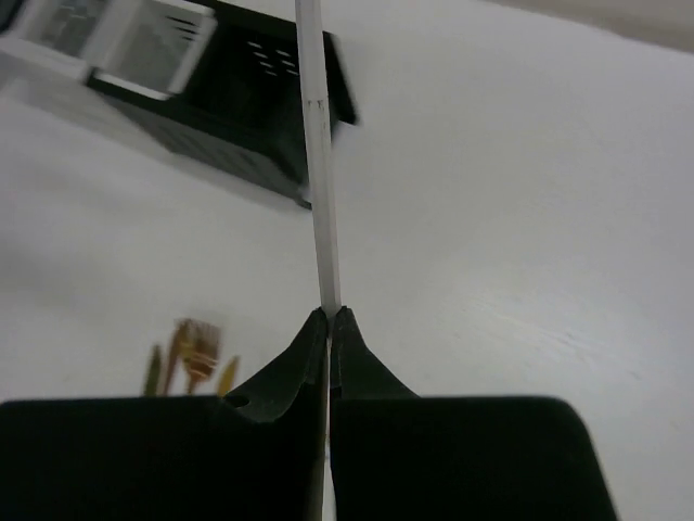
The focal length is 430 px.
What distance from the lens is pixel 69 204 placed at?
49.0 centimetres

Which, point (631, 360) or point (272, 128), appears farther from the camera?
point (631, 360)

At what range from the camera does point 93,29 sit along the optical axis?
431 millimetres

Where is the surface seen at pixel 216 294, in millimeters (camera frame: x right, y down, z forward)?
(-135, 32, 434)

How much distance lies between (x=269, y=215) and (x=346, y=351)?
13.99 inches

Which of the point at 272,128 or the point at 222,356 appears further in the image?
the point at 222,356

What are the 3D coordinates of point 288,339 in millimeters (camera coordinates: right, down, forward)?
(-58, 72, 412)

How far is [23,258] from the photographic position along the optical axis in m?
0.486

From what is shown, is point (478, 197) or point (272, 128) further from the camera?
point (478, 197)

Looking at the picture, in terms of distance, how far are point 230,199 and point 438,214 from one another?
8.51 inches

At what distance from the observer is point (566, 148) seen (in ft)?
1.311

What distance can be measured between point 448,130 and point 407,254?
5.18 inches

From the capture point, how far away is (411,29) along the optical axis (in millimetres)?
453

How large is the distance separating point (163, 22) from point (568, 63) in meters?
0.384

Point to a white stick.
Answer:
(319, 164)

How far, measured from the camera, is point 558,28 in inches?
16.70

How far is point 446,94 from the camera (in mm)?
432

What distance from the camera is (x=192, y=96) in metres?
0.333
